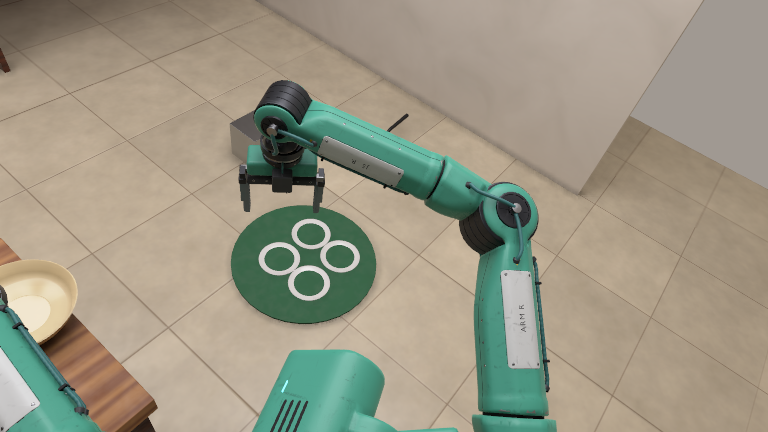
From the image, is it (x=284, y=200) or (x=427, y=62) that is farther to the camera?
(x=427, y=62)

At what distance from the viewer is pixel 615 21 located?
2.280 meters

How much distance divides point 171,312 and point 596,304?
1.870 meters

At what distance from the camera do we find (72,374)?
107.3 cm

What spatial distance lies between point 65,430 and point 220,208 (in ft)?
6.169

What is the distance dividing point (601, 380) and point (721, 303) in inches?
34.59

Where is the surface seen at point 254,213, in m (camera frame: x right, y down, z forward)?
(-0.612, -0.012, 2.447)

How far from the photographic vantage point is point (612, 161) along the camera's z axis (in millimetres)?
3145

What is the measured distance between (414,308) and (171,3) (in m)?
2.731

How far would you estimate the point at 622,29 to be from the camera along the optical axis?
228.0cm

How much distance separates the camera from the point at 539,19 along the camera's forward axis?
2.488 metres

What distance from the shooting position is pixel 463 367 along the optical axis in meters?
2.101

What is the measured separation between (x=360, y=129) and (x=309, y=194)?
1854mm

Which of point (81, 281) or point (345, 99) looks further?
point (345, 99)

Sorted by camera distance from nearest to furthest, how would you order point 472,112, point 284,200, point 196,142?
point 284,200, point 196,142, point 472,112

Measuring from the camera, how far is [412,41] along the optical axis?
9.941 ft

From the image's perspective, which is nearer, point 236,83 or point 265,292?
point 265,292

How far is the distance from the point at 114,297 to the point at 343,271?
0.925 meters

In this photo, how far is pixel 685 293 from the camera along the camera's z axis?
100.30 inches

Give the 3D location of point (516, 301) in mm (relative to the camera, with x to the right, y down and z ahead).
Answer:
(188, 121, 734)

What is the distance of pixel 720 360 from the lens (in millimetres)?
2322

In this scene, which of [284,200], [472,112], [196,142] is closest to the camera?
[284,200]

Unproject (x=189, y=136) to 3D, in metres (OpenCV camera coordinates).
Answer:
(-1.018, -0.416, 2.712)
